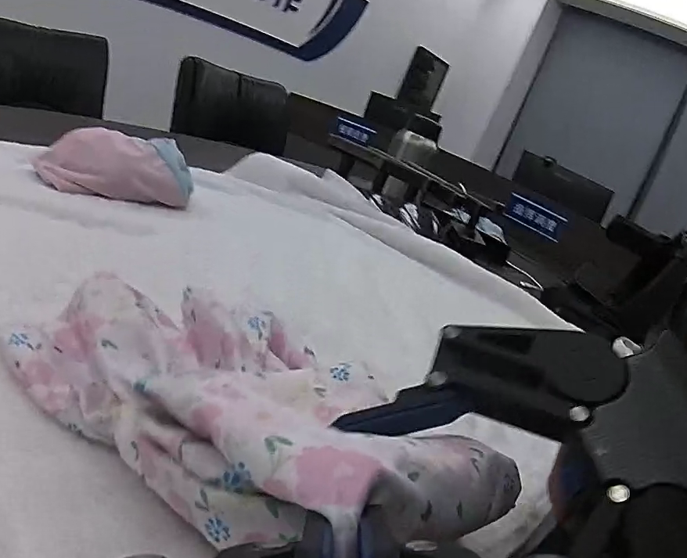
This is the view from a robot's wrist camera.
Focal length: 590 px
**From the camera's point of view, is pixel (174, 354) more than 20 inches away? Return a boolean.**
False

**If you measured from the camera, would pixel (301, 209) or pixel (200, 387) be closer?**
pixel (200, 387)

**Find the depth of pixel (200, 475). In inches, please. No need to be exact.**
7

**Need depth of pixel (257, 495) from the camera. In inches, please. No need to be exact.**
7

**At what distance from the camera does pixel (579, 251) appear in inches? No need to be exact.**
94

